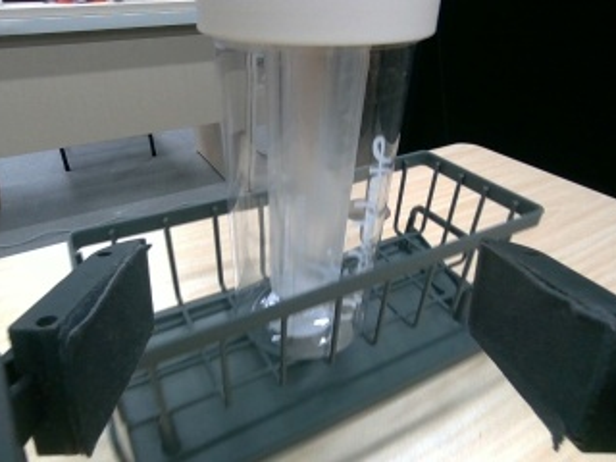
**Question:** Let me check the distance from the point at (205,91) to the point at (239,35). In m, please.
**Answer:** about 1.576 metres

**Question:** Let me check the distance from the point at (137,128) to the point at (299,197). In m, please.
**Answer:** about 1.529 metres

**Question:** Let me check the distance from the point at (266,380) to the point at (486,110). In m, please.
**Answer:** about 1.050 metres

**Question:** closer one? the point at (486,110) / the point at (266,380)
**Answer:** the point at (266,380)

**Question:** The point at (239,35) is how far from the camera? In m, please.
**Answer:** about 0.126 metres

**Question:** Can you tell how far the point at (299,197) is from the camera? In m, please.
**Answer:** about 0.154 metres

**Question:** How much distance separates the camera from the point at (205,91)? In m, please.
**Answer:** about 1.580 metres

